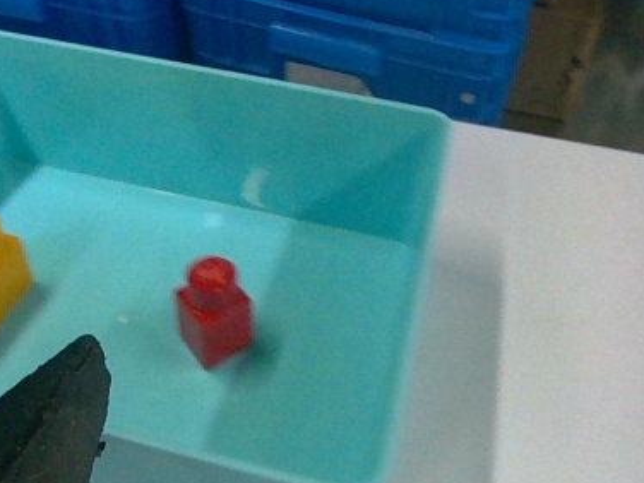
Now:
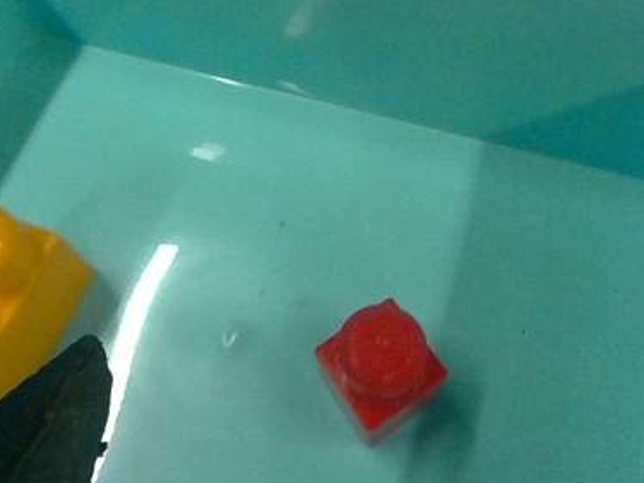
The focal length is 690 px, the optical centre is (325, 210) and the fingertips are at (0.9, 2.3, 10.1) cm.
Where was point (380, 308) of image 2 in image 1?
[212, 259]
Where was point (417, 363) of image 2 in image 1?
[232, 287]
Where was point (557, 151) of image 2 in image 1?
[338, 223]
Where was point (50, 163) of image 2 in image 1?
[9, 227]
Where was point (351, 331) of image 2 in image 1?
[193, 268]
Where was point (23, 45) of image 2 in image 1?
[0, 162]
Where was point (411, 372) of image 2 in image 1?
[229, 291]
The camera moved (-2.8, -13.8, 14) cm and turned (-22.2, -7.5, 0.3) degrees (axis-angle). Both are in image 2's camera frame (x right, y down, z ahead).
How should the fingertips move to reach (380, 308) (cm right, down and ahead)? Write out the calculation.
Match in image 1: (212, 259)
Lens distortion: small
Corrected for the turn = (212, 259) rotated by (22.2, 7.5, -0.3) degrees = (301, -15)
Disparity in y = -15 - 308 = -323 px
Pixels from centre = -15 - 210 = -225 px
Depth = (focal length * move down - pixels from centre * move ahead) / disparity = (690 * (-13.8) - (-225) * 14) / (-323) = (-9522 - (-3150)) / (-323) = -6372 / (-323) = 19.7 cm
Right of the camera = (x - centre x) * depth / focal length = (380 - 325) * 19.7 / 690 = 1.6 cm
Down from the camera = (y - centre y) * depth / focal length = (308 - 210) * 19.7 / 690 = 2.8 cm
From the fingertips = (right, down, depth) - fingertips = (1.6, 2.8, 19.7) - (0.9, 2.3, 10.1) = (0.7, 0.5, 9.6) cm
Would the fingertips close on that exact spot? no
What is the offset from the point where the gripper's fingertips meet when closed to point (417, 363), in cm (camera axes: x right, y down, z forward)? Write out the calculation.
Match in image 1: (232, 287)
Lens distortion: small
Corrected for the turn = (232, 287) rotated by (22.2, 7.5, -0.3) degrees = (322, 15)
Disparity in y = 15 - 363 = -348 px
Pixels from centre = 15 - 210 = -195 px
Depth = (focal length * move down - pixels from centre * move ahead) / disparity = (690 * (-13.8) - (-195) * 14) / (-348) = (-9522 - (-2730)) / (-348) = -6792 / (-348) = 19.5 cm
Right of the camera = (x - centre x) * depth / focal length = (417 - 325) * 19.5 / 690 = 2.6 cm
Down from the camera = (y - centre y) * depth / focal length = (363 - 210) * 19.5 / 690 = 4.3 cm
From the fingertips = (right, down, depth) - fingertips = (2.6, 4.3, 19.5) - (0.9, 2.3, 10.1) = (1.7, 2.0, 9.4) cm
Would the fingertips close on that exact spot? no
